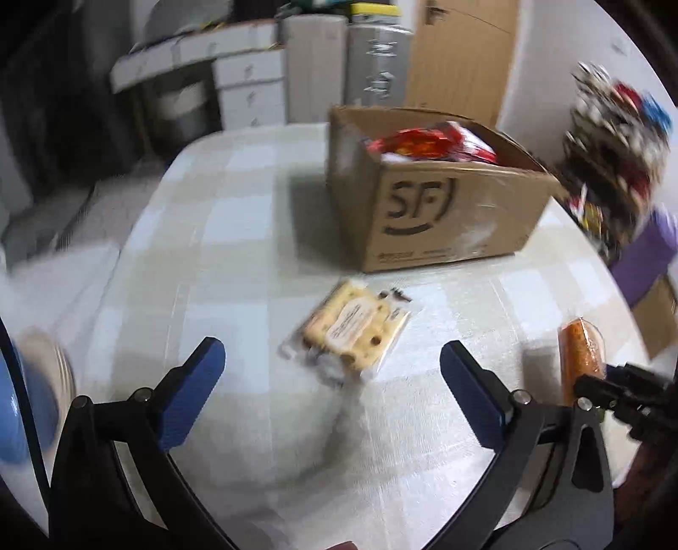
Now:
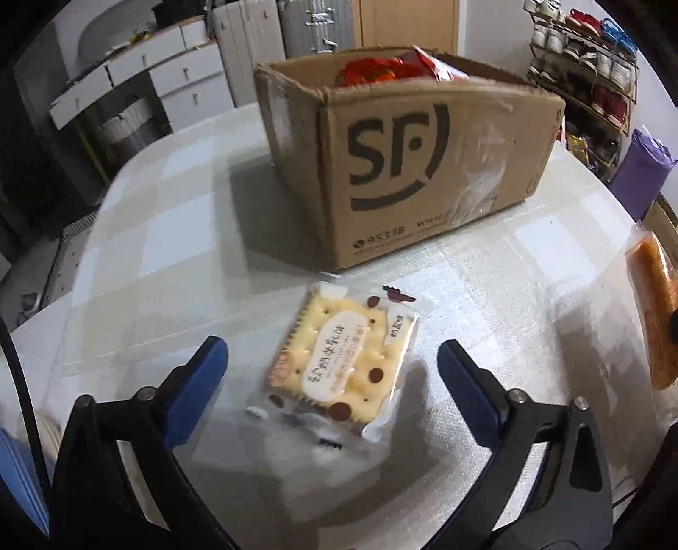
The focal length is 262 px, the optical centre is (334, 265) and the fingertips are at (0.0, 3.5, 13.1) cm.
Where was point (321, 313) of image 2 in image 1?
[347, 295]
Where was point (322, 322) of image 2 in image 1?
[347, 300]
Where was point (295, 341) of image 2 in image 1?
[327, 307]
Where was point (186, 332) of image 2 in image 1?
[239, 291]
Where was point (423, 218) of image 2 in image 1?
[428, 249]
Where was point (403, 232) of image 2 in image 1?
[412, 255]
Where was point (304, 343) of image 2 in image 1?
[332, 311]
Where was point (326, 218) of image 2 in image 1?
[366, 233]
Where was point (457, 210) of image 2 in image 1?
[454, 249]
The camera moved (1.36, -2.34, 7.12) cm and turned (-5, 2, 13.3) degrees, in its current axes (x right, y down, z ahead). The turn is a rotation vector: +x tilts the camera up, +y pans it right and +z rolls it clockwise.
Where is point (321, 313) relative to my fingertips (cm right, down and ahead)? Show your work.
In image 1: (347, 295)
Lens distortion: small
Corrected for the turn = (347, 295) rotated by (5, -2, -13.3) degrees = (342, 269)
Parallax in y = 269 − 313 = -44 px
Pixels from centre = 269 − 265 = 4 px
Depth = (focal length × move down − pixels from centre × move ahead) ÷ parallax = (262 × (-2.34) − 4 × 7.12) ÷ (-44) = (-613.08 − 28.48) ÷ (-44) = -641.56 ÷ (-44) = 14.6 cm
Right of the camera = (x − centre x) × depth ÷ focal length = (321 − 334) × 14.6 ÷ 262 = -0.7 cm
Down from the camera = (y − centre y) × depth ÷ focal length = (313 − 265) × 14.6 ÷ 262 = 2.7 cm
Offset = (right, down, depth) − fingertips = (-0.7, 2.7, 14.6) − (0.0, 3.5, 13.1) = (-0.7, -0.8, 1.5) cm
Would the fingertips close on that exact spot? no
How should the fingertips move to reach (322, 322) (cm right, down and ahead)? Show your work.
In image 1: (347, 300)
Lens distortion: small
Corrected for the turn = (347, 300) rotated by (5, -2, -13.3) degrees = (343, 274)
Parallax in y = 274 − 322 = -48 px
Pixels from centre = 274 − 265 = 9 px
Depth = (focal length × move down − pixels from centre × move ahead) ÷ parallax = (262 × (-2.34) − 9 × 7.12) ÷ (-48) = (-613.08 − 64.08) ÷ (-48) = -677.16 ÷ (-48) = 14.1 cm
Right of the camera = (x − centre x) × depth ÷ focal length = (322 − 334) × 14.1 ÷ 262 = -0.6 cm
Down from the camera = (y − centre y) × depth ÷ focal length = (322 − 265) × 14.1 ÷ 262 = 3.1 cm
Offset = (right, down, depth) − fingertips = (-0.6, 3.1, 14.1) − (0.0, 3.5, 13.1) = (-0.6, -0.4, 1.0) cm
Would the fingertips close on that exact spot? maybe
